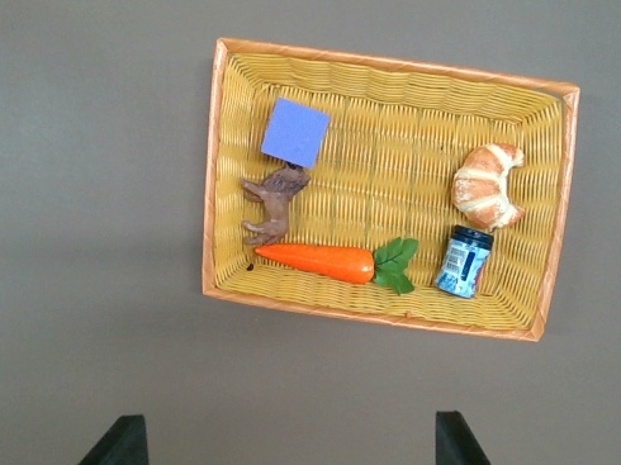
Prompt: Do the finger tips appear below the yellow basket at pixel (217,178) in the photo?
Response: Yes.

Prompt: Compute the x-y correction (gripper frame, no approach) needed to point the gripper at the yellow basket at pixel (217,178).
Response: 10.5 cm left and 8.5 cm up.

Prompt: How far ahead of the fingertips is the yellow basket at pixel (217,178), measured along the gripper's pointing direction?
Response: 38.9 cm.

